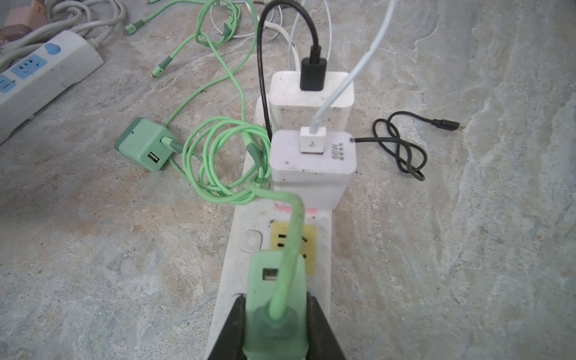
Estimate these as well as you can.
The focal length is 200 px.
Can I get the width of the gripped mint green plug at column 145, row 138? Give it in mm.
50mm
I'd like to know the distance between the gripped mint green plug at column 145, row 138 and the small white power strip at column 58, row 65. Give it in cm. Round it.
19cm
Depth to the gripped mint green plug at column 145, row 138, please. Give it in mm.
201mm
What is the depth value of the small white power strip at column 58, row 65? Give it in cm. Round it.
26cm
